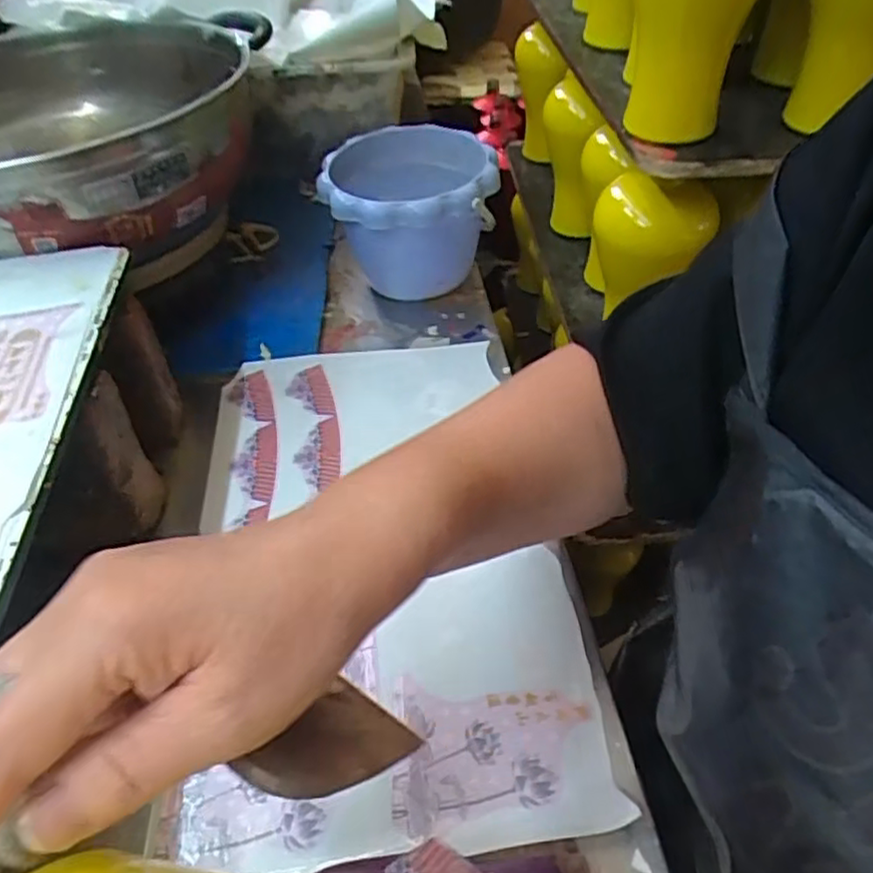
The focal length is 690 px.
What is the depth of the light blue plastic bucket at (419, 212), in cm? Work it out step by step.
Opposite edges: (315, 187), (500, 187)
True size ≈ 18.0 cm
Size in pixels = 500 − 315 = 185 px
Depth = focal length × true size ÷ size in pixels = 690 × 18.0 ÷ 185 = 67.1 cm
